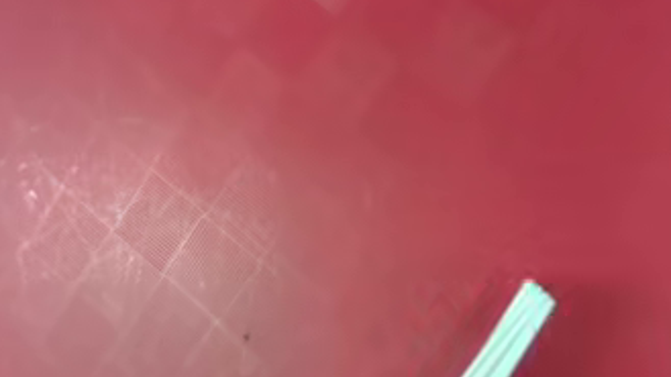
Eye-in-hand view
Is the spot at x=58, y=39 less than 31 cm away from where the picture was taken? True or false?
True.
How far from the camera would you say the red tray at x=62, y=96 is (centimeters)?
About 12.3 cm.
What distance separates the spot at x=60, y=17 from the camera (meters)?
About 0.125 m.
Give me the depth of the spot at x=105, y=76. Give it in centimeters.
About 12.1 cm.
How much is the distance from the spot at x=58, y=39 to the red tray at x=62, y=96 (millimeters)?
About 10 mm.
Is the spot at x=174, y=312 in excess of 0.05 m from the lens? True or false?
True.
